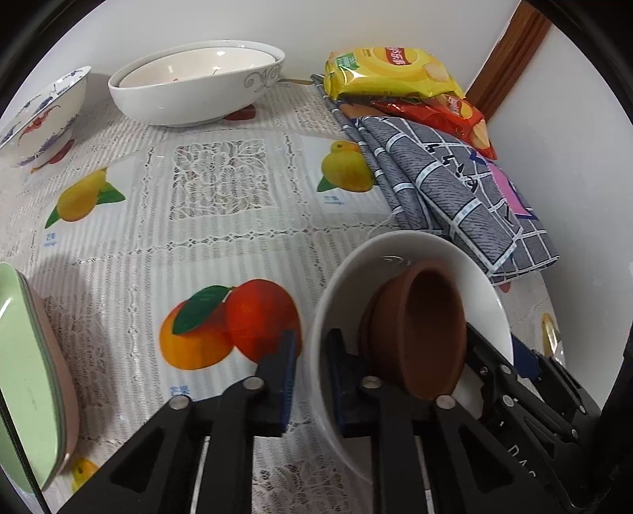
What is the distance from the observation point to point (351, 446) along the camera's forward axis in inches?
2.79

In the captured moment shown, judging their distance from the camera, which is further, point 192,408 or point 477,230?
point 477,230

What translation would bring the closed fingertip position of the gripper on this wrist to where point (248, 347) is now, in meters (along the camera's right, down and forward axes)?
(-0.035, 0.005, -0.004)

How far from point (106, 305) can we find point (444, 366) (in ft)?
0.661

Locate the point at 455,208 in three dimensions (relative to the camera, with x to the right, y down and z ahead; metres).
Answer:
(0.099, -0.046, 0.144)

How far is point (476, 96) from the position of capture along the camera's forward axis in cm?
32.6

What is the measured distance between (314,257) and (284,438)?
11.3cm

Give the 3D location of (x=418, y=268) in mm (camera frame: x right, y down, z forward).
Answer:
(47, -3, 102)

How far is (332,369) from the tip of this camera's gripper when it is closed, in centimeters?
4.5

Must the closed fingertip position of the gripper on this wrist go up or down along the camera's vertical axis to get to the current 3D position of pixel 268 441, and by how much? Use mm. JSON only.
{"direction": "down", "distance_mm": 54}

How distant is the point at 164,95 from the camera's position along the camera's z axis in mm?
125

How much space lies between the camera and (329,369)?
87 mm

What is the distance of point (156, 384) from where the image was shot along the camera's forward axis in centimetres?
10.4

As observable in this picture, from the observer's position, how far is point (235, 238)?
0.497 feet

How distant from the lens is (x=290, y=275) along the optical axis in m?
0.151

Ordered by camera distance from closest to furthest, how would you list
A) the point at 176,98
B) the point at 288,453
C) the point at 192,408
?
the point at 192,408, the point at 288,453, the point at 176,98

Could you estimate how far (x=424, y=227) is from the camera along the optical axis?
169 millimetres

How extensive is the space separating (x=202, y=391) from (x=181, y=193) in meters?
0.137

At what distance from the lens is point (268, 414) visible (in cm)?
6.6

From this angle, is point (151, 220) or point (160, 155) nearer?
point (151, 220)

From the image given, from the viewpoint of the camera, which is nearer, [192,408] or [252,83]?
[192,408]

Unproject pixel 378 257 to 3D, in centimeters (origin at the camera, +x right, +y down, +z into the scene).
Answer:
(3.1, -0.9, 11.3)

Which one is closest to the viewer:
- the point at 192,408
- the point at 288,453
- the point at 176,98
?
the point at 192,408

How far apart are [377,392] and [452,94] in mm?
344

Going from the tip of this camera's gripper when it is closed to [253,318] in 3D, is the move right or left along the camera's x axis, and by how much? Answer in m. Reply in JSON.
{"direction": "left", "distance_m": 0.033}

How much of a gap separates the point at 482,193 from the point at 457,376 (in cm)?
21.9

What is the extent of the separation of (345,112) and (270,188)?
0.543 feet
